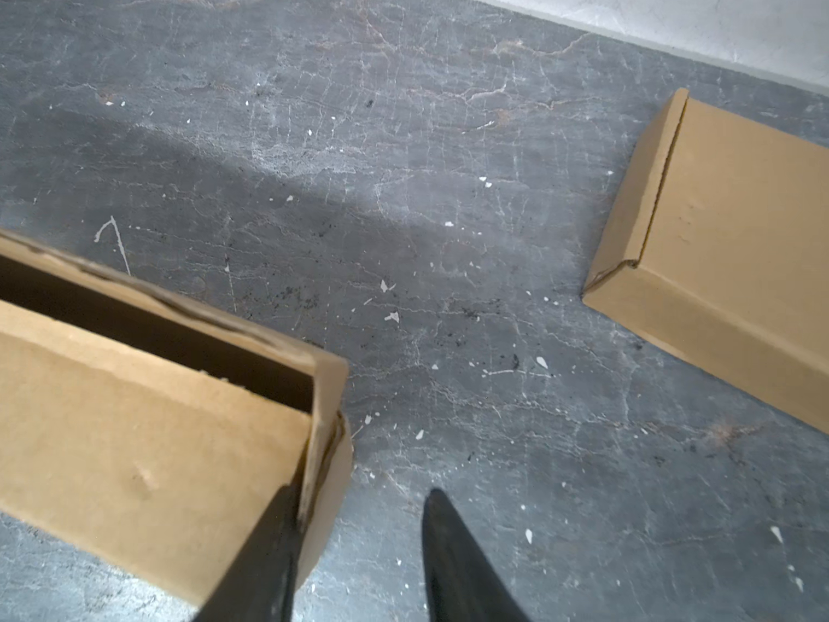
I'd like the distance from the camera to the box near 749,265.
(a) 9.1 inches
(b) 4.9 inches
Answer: (a) 9.1 inches
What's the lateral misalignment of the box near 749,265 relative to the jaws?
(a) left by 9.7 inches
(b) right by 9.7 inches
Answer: (b) right by 9.7 inches
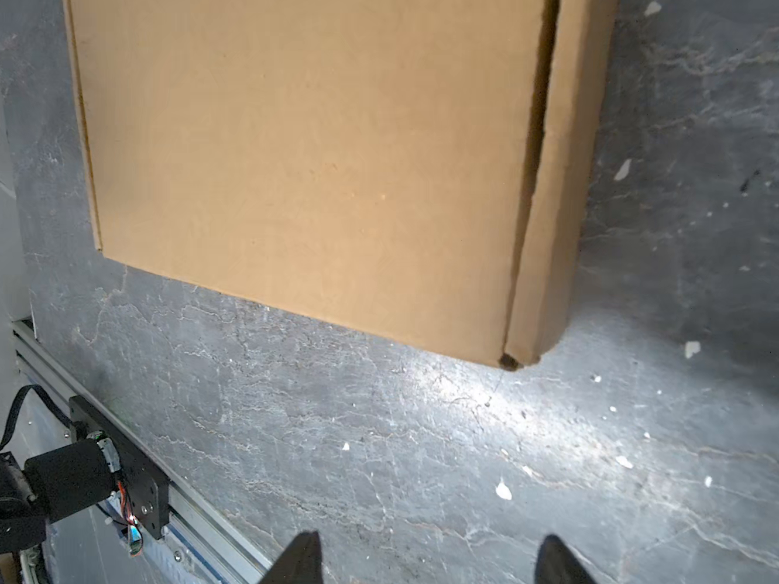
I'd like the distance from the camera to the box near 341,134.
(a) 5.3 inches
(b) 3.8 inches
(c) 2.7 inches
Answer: (a) 5.3 inches
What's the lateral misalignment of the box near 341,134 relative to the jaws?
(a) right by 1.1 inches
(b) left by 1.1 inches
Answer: (b) left by 1.1 inches
